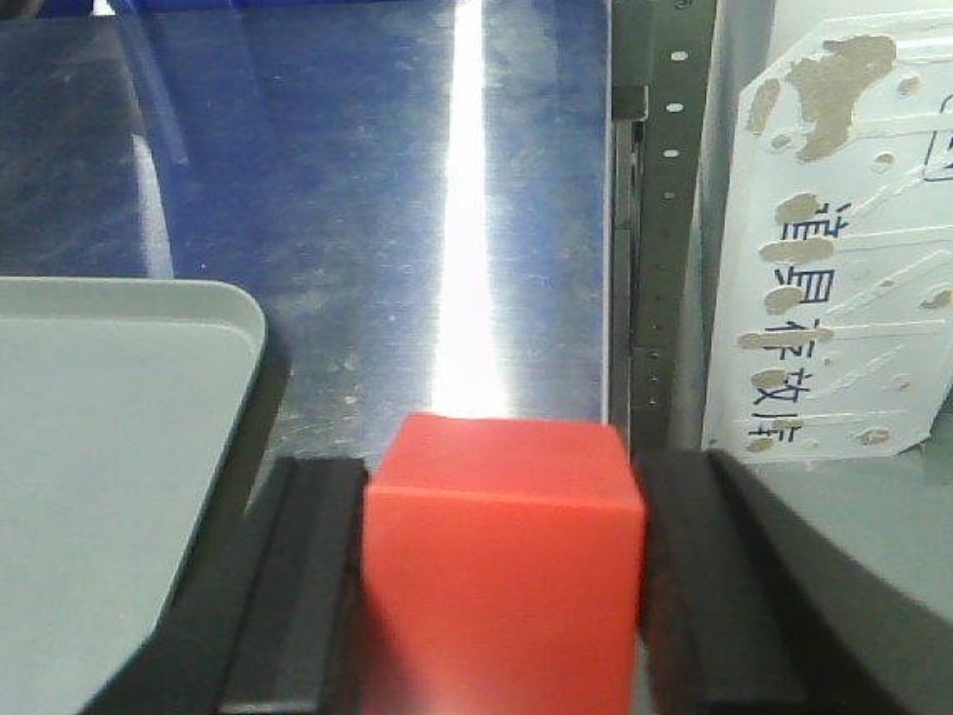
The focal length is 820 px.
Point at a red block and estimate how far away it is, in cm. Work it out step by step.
Position in the image: (505, 524)
Edges: (364, 565), (640, 565)
Apparent span = 640 − 364 = 276 px
True span ≈ 3.3 cm
Depth = focal length × true span / apparent span = 820 × 3.3 / 276 = 9.8 cm
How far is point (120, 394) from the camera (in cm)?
32.0
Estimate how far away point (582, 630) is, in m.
0.099
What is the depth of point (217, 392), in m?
0.318
